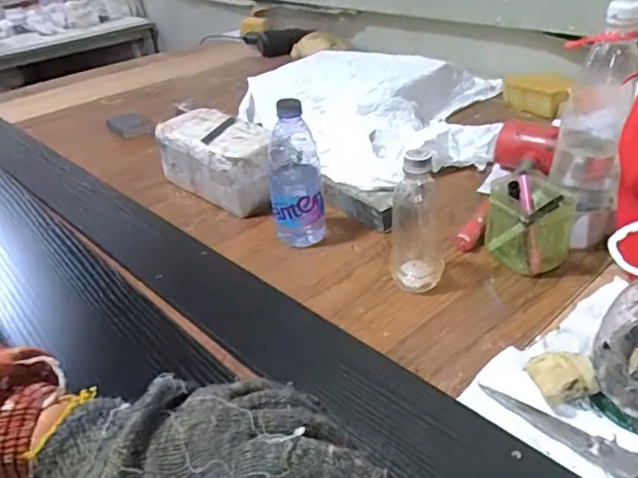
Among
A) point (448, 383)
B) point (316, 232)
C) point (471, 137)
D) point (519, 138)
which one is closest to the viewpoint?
point (448, 383)

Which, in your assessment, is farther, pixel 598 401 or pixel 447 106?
pixel 447 106

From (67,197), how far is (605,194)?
90.9 centimetres

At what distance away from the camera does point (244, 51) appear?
1780 millimetres

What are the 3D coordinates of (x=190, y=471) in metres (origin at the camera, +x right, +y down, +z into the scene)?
(-0.059, 0.106, 0.243)

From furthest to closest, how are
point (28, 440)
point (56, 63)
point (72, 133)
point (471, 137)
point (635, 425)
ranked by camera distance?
point (56, 63) → point (72, 133) → point (471, 137) → point (635, 425) → point (28, 440)

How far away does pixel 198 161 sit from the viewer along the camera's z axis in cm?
82.3

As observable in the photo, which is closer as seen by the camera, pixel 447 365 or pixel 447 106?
pixel 447 365

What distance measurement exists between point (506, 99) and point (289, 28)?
3.000ft

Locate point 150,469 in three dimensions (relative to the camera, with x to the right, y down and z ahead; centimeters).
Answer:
(-7.8, 10.6, 24.5)

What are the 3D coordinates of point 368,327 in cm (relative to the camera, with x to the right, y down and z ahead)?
(5.5, 9.9, 59.6)

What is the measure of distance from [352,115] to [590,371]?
0.625 m

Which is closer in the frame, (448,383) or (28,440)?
(28,440)

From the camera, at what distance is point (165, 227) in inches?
31.61

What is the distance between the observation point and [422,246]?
2.206 feet

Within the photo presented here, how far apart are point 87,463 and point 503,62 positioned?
1.545 m

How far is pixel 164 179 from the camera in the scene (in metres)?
0.948

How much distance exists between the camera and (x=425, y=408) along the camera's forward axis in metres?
0.485

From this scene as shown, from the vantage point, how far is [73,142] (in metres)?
1.202

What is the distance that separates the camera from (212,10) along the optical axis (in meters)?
2.452

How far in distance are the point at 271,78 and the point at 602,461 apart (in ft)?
3.324

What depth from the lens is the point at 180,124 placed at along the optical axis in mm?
899
